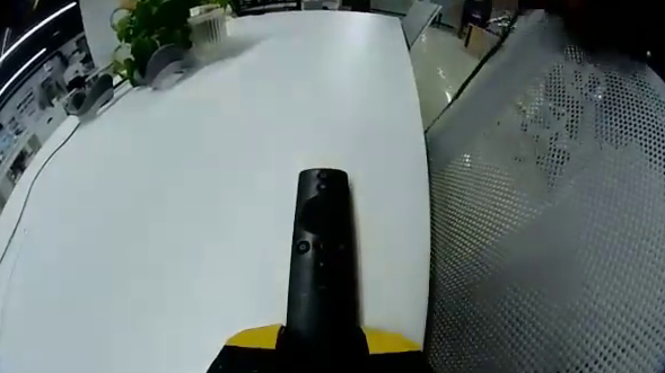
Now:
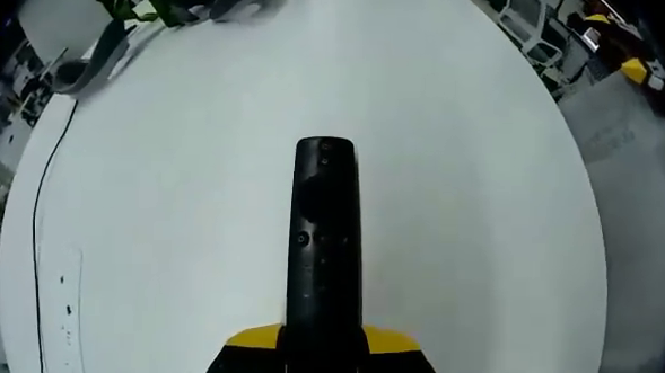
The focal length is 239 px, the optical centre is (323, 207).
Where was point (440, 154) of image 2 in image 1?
[150, 177]
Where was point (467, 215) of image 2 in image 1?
[133, 217]
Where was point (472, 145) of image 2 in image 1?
[179, 171]
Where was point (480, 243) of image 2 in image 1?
[127, 238]
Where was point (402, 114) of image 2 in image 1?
[155, 153]
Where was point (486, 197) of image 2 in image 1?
[154, 209]
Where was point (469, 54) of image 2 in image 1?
[285, 94]
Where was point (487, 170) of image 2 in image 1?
[172, 190]
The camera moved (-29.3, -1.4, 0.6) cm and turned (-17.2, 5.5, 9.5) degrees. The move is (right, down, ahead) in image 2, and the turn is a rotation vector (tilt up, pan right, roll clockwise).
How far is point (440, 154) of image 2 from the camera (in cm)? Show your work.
Match in image 1: (150, 177)
Lens distortion: too large to triangulate
Estimated depth ≈ 16.2 cm
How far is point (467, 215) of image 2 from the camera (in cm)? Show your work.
Match in image 1: (133, 217)
Lens distortion: too large to triangulate
Estimated depth ≈ 14.6 cm
